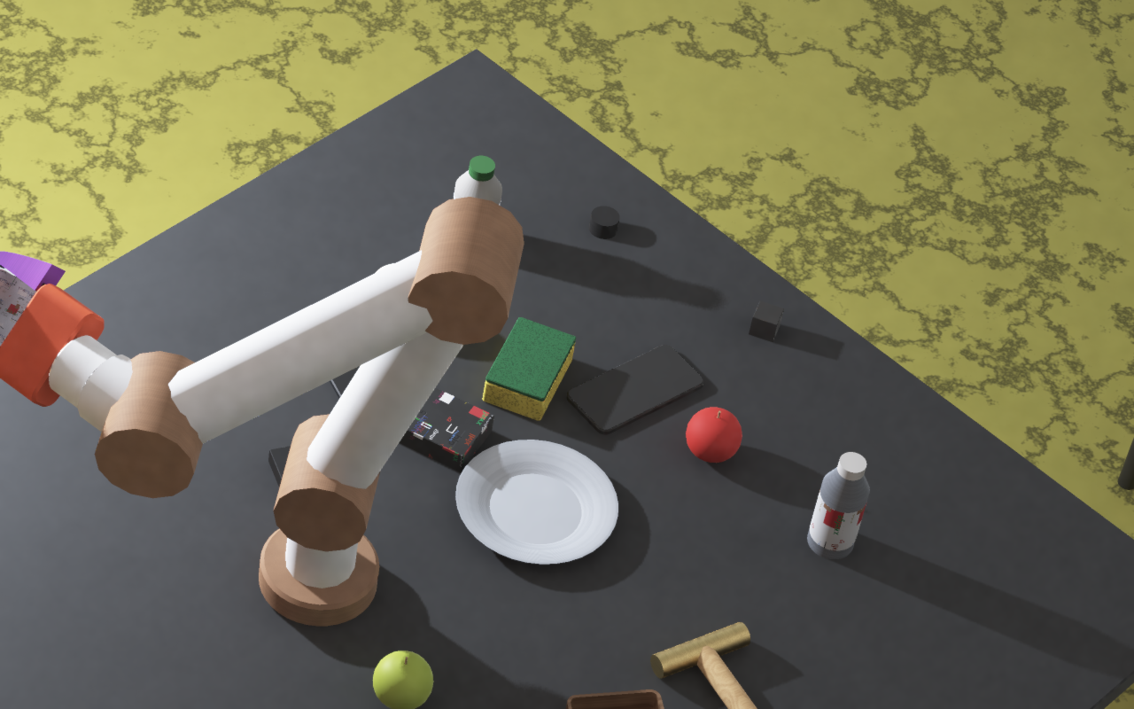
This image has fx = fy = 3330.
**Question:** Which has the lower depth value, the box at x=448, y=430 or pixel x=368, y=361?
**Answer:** I'd say pixel x=368, y=361.

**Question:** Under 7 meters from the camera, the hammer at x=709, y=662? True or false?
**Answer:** True

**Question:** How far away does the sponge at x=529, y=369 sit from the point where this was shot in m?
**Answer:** It's roughly 3.8 meters from the lens.

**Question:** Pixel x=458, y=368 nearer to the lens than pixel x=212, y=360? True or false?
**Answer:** False

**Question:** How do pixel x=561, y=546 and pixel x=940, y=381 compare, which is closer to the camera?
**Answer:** Pixel x=561, y=546 is closer.

